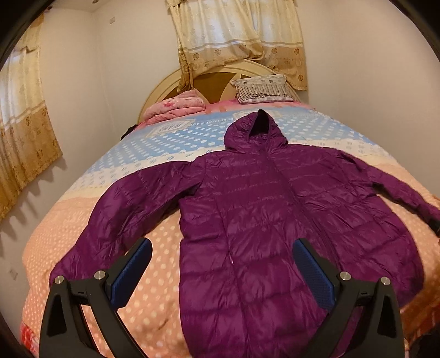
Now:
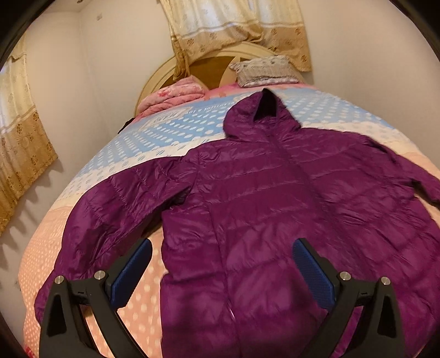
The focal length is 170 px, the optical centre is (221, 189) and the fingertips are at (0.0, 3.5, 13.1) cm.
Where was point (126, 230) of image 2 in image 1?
[150, 211]
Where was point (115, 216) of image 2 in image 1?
[141, 201]
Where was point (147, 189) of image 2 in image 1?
[165, 183]
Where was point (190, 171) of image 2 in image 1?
[198, 172]
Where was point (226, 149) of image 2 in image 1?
[226, 158]
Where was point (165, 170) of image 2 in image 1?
[179, 171]
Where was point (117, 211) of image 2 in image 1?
[142, 197]
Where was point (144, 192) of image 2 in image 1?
[163, 186]
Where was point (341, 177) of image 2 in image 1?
[312, 180]
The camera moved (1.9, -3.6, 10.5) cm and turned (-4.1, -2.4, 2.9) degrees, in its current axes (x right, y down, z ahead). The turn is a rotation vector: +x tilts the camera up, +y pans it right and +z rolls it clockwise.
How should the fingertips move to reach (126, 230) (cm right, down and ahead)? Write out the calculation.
Same point in image 1: (150, 211)
Lens distortion: too large to triangulate
Estimated depth: about 23.6 cm
Right of the camera: about -15.2 cm
Down from the camera: about 6.4 cm
Offset = (right, down, depth) - fingertips = (-15.2, 6.4, 23.6) - (0.0, 3.5, 13.1) = (-15.2, 2.9, 10.5) cm
Between the fingers? no
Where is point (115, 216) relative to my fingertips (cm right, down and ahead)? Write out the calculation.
Same point in image 1: (141, 201)
Lens distortion: too large to triangulate
Estimated depth: about 24.1 cm
Right of the camera: about -17.6 cm
Down from the camera: about 4.4 cm
Offset = (right, down, depth) - fingertips = (-17.6, 4.4, 24.1) - (0.0, 3.5, 13.1) = (-17.6, 0.9, 11.0) cm
Between the fingers? no
